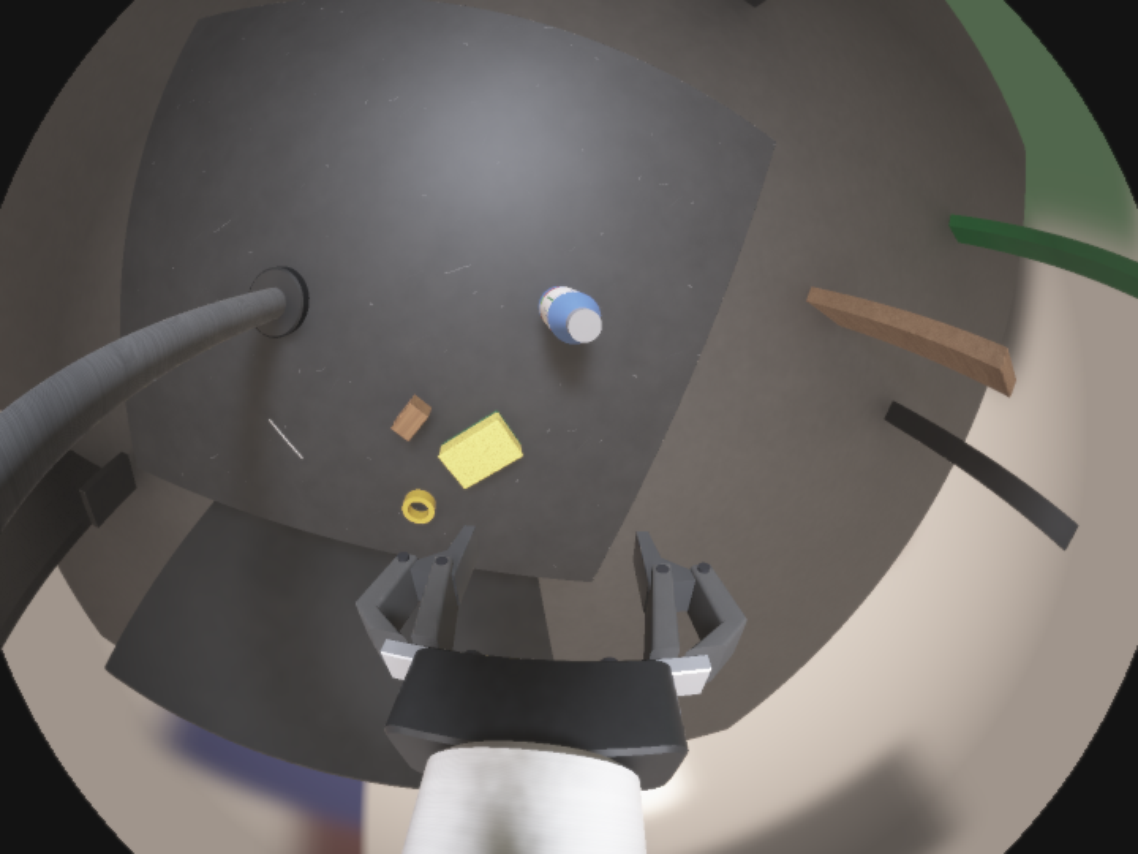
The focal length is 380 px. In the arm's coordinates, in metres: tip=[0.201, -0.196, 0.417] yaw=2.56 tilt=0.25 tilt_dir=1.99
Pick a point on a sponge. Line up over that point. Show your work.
Sponge: pixel (481, 449)
Spot straight below the gripper: (511, 348)
Error right in the picture: about -0.047 m
Error up in the picture: about -0.118 m
Picture right, in the arm's axes = (cos(yaw), sin(yaw)) = (cos(2.56), sin(2.56)) = (-0.836, 0.549)
Picture up, in the arm's axes = (-sin(yaw), cos(yaw)) = (-0.549, -0.836)
Move = error right * picture right + error up * picture up = -0.047 * (-0.836, 0.549) + (-0.118) * (-0.549, -0.836) = (0.104, 0.073) m
Target = tip + move = (0.201, -0.196) + (0.104, 0.073) = (0.305, -0.123) m
Distance to move = sqrt(0.104^2 + 0.073^2) = 0.127 m
Lined up already (within 0.02 m)? 0.127 >= 0.02, so no
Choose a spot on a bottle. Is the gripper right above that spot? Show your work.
Bottle: pixel (577, 321)
Spot straight below the gripper: (511, 348)
Error right in the picture: about 0.052 m
Error up in the picture: about 0.054 m
Picture right, in the arm's axes = (cos(yaw), sin(yaw)) = (cos(2.56), sin(2.56)) = (-0.836, 0.549)
Picture up, in the arm's axes = (-sin(yaw), cos(yaw)) = (-0.549, -0.836)
Move = error right * picture right + error up * picture up = 0.052 * (-0.836, 0.549) + 0.054 * (-0.549, -0.836) = (-0.073, -0.017) m
Target = tip + move = (0.201, -0.196) + (-0.073, -0.017) = (0.128, -0.213) m
Distance to move = sqrt((-0.073)^2 + (-0.017)^2) = 0.075 m
Lined up (within 0.02 m)? 0.075 >= 0.02, so no
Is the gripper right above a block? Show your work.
Block: pixel (411, 418)
Spot straight below the gripper: (511, 348)
Error right in the picture: about -0.129 m
Error up in the picture: about -0.070 m
Picture right, in the arm's axes = (cos(yaw), sin(yaw)) = (cos(2.56), sin(2.56)) = (-0.836, 0.549)
Picture up, in the arm's axes = (-sin(yaw), cos(yaw)) = (-0.549, -0.836)
Move = error right * picture right + error up * picture up = -0.129 * (-0.836, 0.549) + (-0.070) * (-0.549, -0.836) = (0.146, -0.012) m
Target = tip + move = (0.201, -0.196) + (0.146, -0.012) = (0.347, -0.208) m
Distance to move = sqrt(0.146^2 + (-0.012)^2) = 0.146 m
Lined up (within 0.02 m)? 0.146 >= 0.02, so no
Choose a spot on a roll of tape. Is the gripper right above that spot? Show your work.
Roll of tape: pixel (414, 513)
Spot straight below the gripper: (511, 348)
Error right in the picture: about -0.160 m
Error up in the picture: about -0.232 m
Picture right, in the arm's axes = (cos(yaw), sin(yaw)) = (cos(2.56), sin(2.56)) = (-0.836, 0.549)
Picture up, in the arm's axes = (-sin(yaw), cos(yaw)) = (-0.549, -0.836)
Move = error right * picture right + error up * picture up = -0.160 * (-0.836, 0.549) + (-0.232) * (-0.549, -0.836) = (0.261, 0.106) m
Target = tip + move = (0.201, -0.196) + (0.261, 0.106) = (0.462, -0.090) m
Distance to move = sqrt(0.261^2 + 0.106^2) = 0.282 m
Lined up (within 0.02 m)? 0.282 >= 0.02, so no
